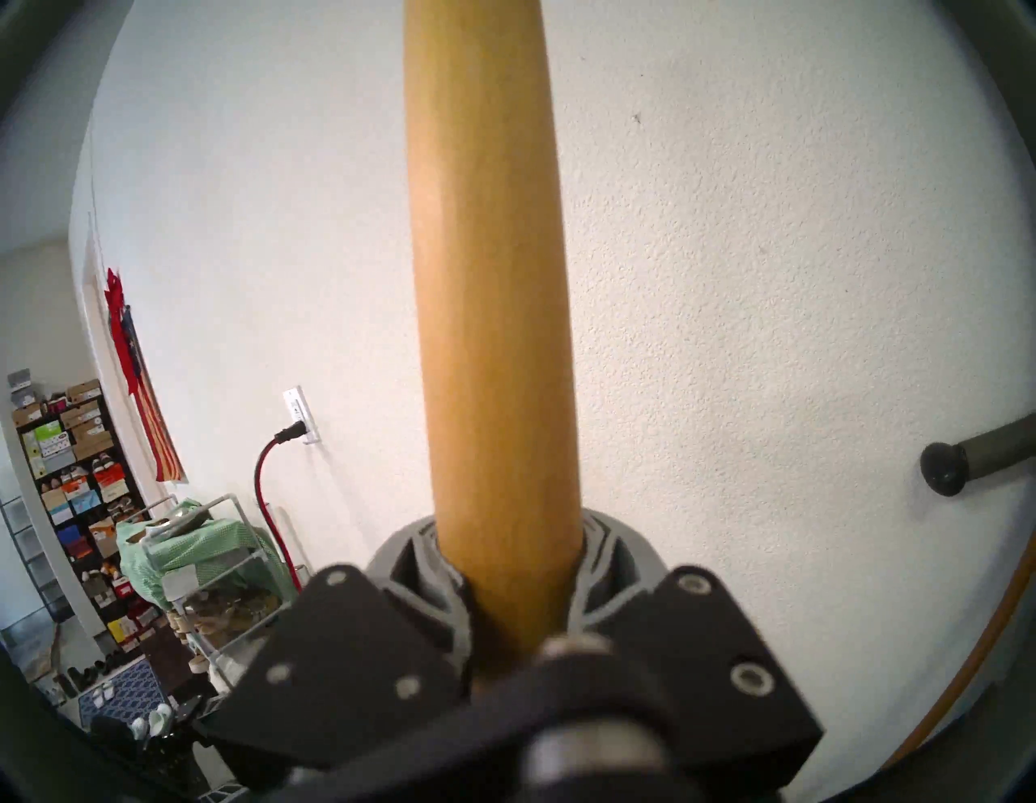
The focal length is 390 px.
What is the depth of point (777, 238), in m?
0.299
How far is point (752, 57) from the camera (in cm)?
25.9
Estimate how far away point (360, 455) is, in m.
0.689
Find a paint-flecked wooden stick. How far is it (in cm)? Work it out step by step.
Position in the image: (491, 283)
Endpoints: (420, 340), (569, 329)
Apparent size = sqrt((569 - 420)^2 + (340 - 329)^2) = 149 px
True size ≈ 3.2 cm
Distance = focal length * true size / apparent size = 390 * 3.2 / 149 = 8.4 cm
